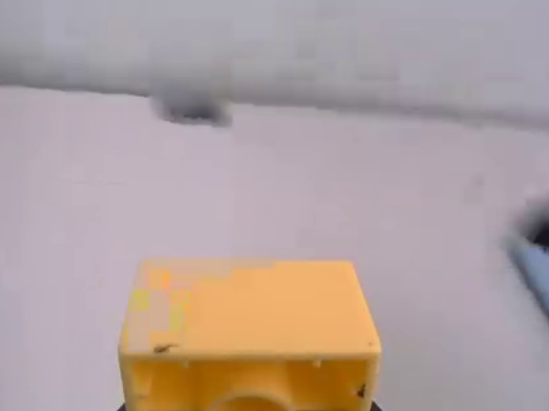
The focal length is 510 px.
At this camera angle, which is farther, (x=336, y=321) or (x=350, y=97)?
(x=350, y=97)

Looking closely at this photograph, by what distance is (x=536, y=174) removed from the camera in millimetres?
751

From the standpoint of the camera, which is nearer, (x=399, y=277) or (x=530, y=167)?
(x=399, y=277)

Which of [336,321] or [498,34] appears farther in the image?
[498,34]

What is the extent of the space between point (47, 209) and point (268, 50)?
0.874 feet

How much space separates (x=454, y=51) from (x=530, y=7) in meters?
0.091

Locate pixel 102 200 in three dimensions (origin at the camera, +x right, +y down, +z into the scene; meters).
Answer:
(-0.128, -0.004, 0.374)

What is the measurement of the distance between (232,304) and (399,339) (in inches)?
15.75

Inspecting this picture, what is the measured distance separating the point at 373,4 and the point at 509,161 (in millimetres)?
350

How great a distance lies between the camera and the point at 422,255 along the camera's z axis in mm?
522

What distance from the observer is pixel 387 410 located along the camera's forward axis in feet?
1.295

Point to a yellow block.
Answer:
(259, 320)

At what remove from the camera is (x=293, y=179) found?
0.491 m

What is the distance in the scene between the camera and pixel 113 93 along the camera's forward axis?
18.43 inches

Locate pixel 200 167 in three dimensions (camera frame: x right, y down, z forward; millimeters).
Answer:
(-64, -32, 442)

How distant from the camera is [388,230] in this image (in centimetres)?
51.8

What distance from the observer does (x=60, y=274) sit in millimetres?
326

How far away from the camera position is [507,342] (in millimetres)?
511
